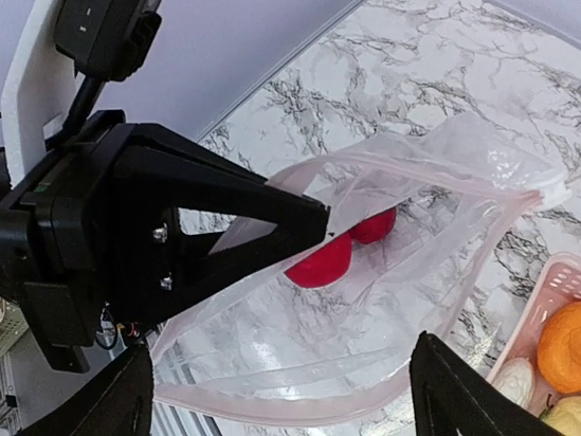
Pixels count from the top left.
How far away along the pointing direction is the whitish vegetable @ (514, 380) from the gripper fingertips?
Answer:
Around 7.2 centimeters.
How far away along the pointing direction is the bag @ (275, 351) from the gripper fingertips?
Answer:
Around 20.8 centimeters.
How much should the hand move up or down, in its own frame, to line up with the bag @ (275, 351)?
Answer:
27.0 centimeters down.
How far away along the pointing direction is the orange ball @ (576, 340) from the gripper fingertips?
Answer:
Around 7.1 centimeters.
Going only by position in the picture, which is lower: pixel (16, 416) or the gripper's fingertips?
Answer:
Pixel (16, 416).
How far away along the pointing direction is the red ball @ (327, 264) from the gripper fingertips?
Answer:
Around 19.8 centimeters.
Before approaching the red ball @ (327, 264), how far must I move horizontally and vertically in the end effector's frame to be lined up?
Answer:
4.8 centimeters to the right, 12.5 centimeters down.
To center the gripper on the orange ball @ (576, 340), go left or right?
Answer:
Right.
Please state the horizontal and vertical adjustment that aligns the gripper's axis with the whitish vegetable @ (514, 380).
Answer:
20.6 centimeters to the right, 17.1 centimeters down.
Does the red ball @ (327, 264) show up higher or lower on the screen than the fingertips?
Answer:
Higher.
